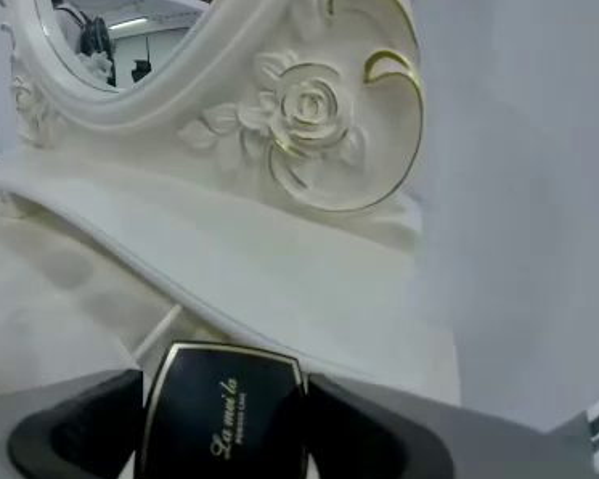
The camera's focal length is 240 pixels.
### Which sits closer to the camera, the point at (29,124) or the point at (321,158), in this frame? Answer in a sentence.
Between the point at (29,124) and the point at (321,158), the one closer to the camera is the point at (321,158).

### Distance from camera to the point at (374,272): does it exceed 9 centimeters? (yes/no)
Yes.

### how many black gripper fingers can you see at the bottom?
there are two, one on each side.

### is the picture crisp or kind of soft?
it's kind of soft, with fine details looking a bit smeared.

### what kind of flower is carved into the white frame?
it looks like a rose with leaves around it.

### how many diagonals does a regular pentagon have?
a pentagon has five diagonals.

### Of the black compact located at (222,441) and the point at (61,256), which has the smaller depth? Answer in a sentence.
The black compact located at (222,441) and the point at (61,256) differ in depth, and the closer of them is the black compact located at (222,441).

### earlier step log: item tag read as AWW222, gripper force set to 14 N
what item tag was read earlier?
the item tag was AWW222.

